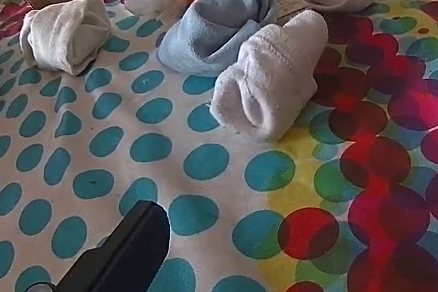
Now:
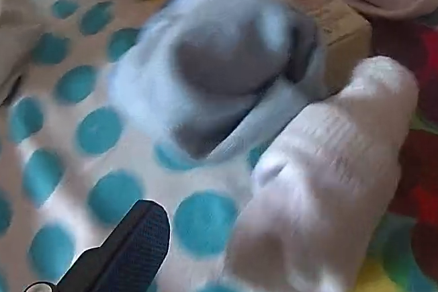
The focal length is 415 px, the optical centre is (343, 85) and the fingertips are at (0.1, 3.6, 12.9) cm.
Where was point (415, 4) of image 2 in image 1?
out of view
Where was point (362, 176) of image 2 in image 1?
[283, 52]
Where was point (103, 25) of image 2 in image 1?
[152, 31]
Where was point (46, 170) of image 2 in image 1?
[109, 101]
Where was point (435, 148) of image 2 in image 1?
[353, 75]
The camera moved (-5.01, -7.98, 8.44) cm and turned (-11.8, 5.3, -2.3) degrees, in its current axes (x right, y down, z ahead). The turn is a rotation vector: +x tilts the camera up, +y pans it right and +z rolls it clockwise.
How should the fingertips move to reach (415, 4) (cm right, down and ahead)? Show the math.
Same point in image 1: out of view, so can't triangulate
Depth ≈ 17.5 cm
Right of the camera = (x − centre x) × depth / focal length = (415 − 343) × 17.5 / 415 = 3.0 cm
Down from the camera = (y − centre y) × depth / focal length = (4 − 85) × 17.5 / 415 = -3.4 cm
Offset = (right, down, depth) − fingertips = (3.0, -3.4, 17.5) − (0.1, 3.6, 12.9) = (2.9, -7.0, 4.6) cm
If I closed now, would that point be between the fingertips? no
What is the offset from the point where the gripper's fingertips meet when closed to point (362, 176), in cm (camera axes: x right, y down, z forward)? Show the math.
Same point in image 1: (283, 52)
Lens distortion: small
Without the rotation = (283, 52) rotated by (11.8, -5.3, 2.3) degrees = (243, -42)
Disparity in y = -42 − 176 = -218 px
Pixels from centre = -42 − 85 = -127 px
Depth = (focal length × move down − pixels from centre × move ahead) / disparity = (415 × (-7.98) − (-127) × 8.44) / (-218) = (-3311.7 − (-1071.88)) / (-218) = -2239.82 / (-218) = 10.3 cm
Right of the camera = (x − centre x) × depth / focal length = (362 − 343) × 10.3 / 415 = 0.5 cm
Down from the camera = (y − centre y) × depth / focal length = (176 − 85) × 10.3 / 415 = 2.3 cm
Offset = (right, down, depth) − fingertips = (0.5, 2.3, 10.3) − (0.1, 3.6, 12.9) = (0.4, -1.3, -2.6) cm
If I closed now, would that point be between the fingertips? no
